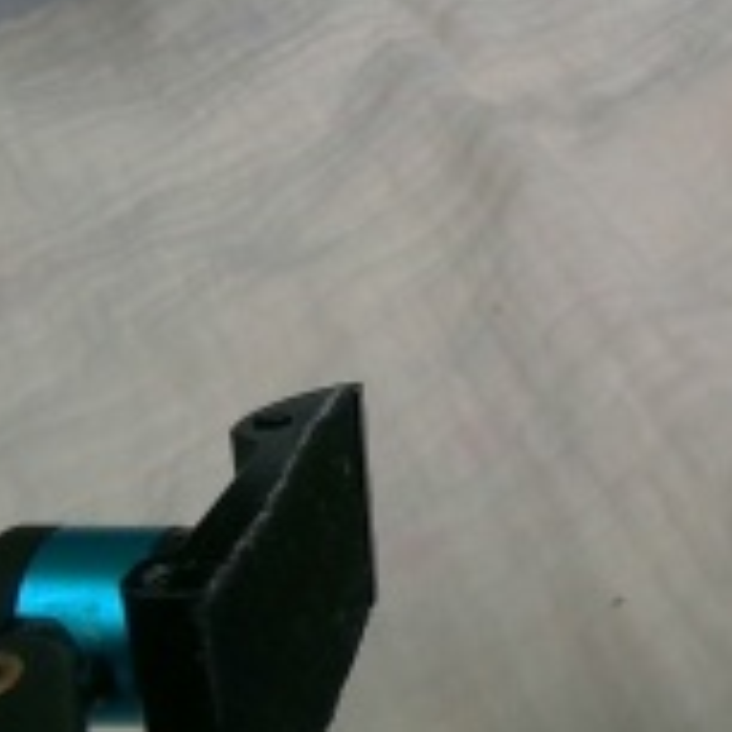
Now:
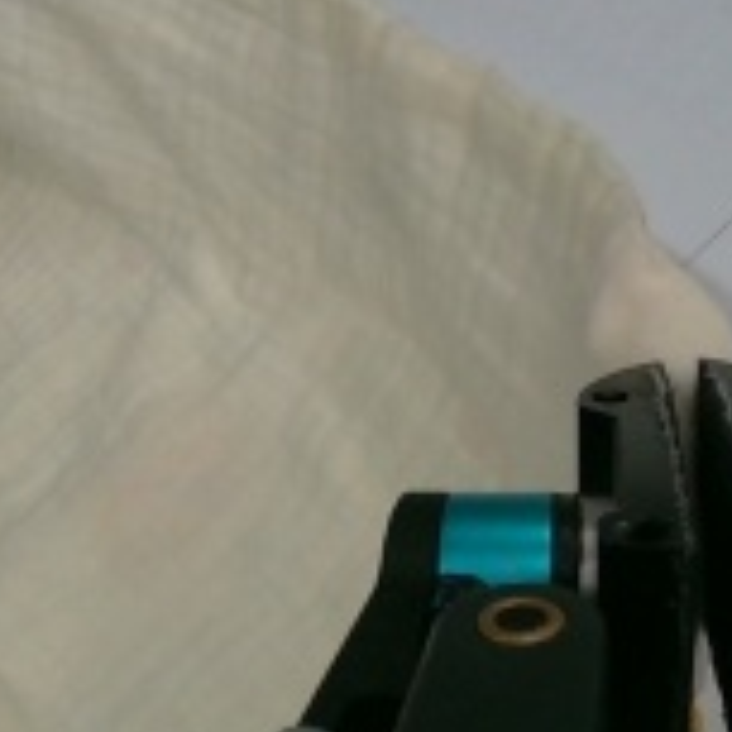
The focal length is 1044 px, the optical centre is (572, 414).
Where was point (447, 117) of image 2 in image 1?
out of view
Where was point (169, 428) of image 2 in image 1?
out of view
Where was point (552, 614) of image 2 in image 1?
on the gripper
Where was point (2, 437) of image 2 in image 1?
[574, 37]
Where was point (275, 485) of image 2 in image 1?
out of view
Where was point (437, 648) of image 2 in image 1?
on the gripper
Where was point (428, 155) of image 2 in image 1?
out of view
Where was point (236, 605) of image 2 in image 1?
out of view
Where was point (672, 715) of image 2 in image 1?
on the gripper
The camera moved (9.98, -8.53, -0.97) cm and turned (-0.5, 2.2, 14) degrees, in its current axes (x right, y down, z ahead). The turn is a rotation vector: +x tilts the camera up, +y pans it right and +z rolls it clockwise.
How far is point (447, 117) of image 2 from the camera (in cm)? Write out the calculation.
In image 1: out of view, so can't triangulate
Depth by eye ≈ 18.6 cm
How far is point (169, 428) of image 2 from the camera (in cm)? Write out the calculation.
In image 1: out of view, so can't triangulate
Depth by eye ≈ 22.0 cm
